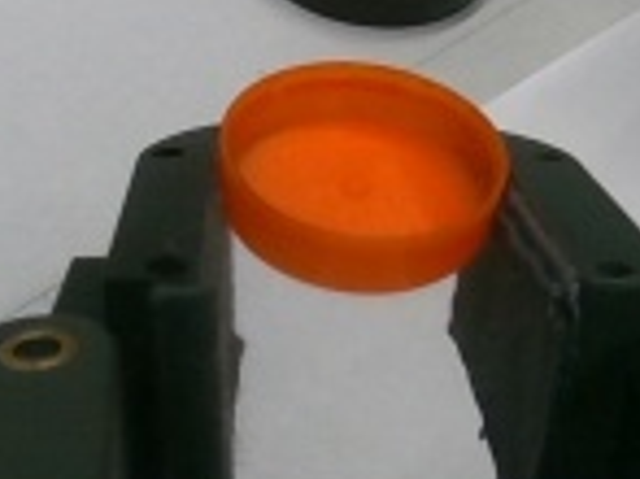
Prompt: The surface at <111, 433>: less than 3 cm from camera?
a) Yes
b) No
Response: b

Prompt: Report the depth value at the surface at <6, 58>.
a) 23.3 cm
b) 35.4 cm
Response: a

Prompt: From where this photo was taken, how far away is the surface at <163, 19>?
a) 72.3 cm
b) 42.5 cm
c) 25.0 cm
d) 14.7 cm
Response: c

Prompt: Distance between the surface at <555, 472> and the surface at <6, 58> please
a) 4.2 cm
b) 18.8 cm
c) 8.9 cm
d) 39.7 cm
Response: b

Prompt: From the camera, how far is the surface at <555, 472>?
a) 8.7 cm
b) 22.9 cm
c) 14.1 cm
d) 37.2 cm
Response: a

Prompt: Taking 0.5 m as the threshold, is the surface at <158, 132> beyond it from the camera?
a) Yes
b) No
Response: b

